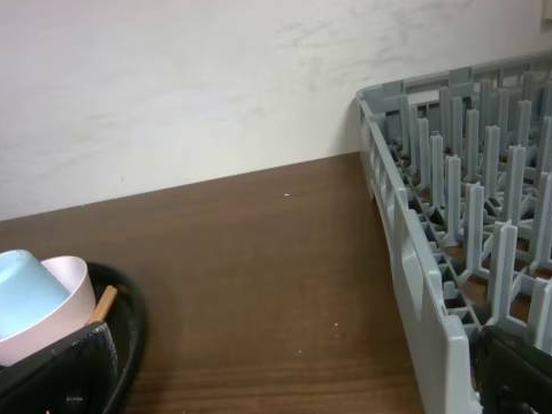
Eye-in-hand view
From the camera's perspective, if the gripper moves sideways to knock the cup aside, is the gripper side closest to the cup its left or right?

left

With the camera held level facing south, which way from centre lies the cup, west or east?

east

